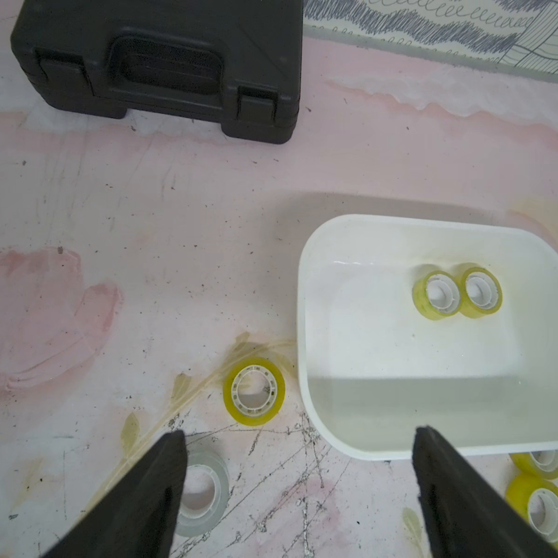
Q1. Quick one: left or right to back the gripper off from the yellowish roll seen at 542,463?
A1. left

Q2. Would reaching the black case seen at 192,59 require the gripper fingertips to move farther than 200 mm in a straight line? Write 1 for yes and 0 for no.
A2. 1

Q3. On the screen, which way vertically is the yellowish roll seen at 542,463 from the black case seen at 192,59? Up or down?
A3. down

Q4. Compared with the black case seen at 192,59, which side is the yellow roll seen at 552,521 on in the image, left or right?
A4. right

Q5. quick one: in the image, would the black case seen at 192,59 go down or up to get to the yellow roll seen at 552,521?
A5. down

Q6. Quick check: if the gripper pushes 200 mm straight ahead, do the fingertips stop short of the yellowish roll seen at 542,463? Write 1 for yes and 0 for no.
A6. 0

